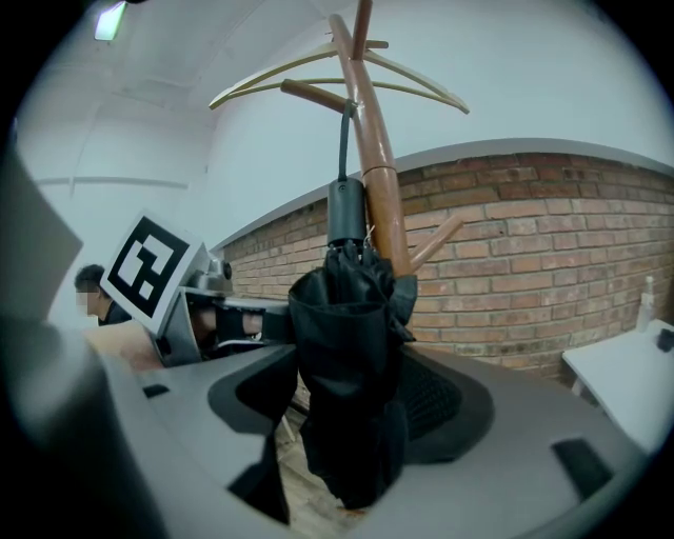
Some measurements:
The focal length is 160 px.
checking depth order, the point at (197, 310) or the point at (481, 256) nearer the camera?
The point at (197, 310).
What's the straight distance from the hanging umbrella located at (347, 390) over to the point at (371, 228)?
~4.8 inches.
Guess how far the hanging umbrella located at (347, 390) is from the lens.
~2.9 inches.
